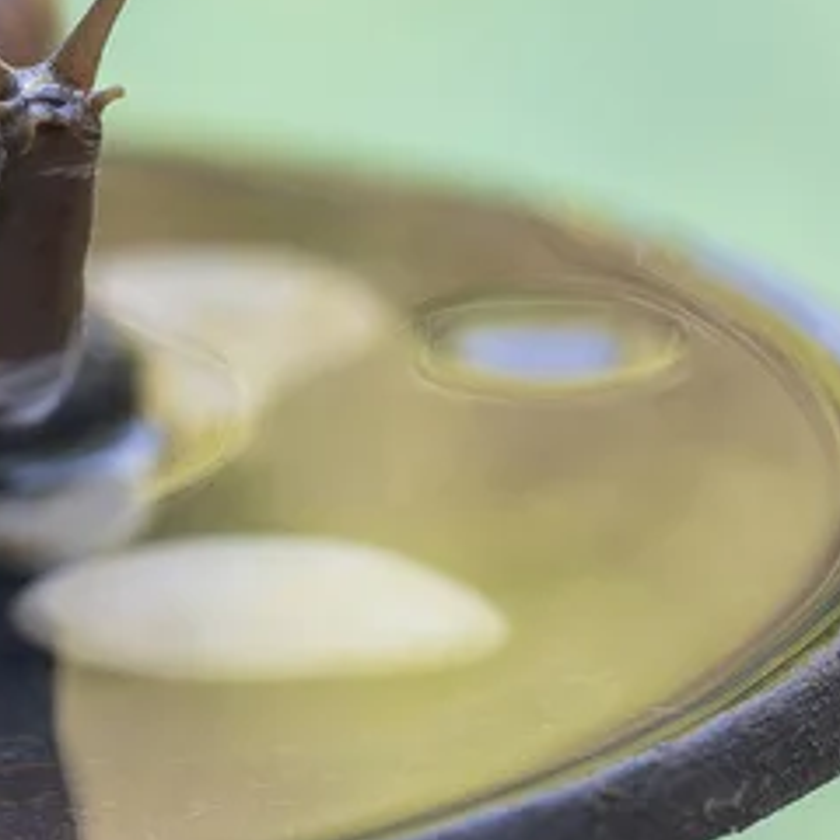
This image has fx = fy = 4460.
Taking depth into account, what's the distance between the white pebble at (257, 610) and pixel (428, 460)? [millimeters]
Approximately 39 mm
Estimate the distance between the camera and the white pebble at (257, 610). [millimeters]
Approximately 368 mm
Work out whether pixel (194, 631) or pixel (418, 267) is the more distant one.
Pixel (418, 267)
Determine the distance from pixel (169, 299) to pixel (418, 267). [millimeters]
Approximately 27 mm
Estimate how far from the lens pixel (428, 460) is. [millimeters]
Approximately 401 mm
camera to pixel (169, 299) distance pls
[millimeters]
Approximately 449 mm
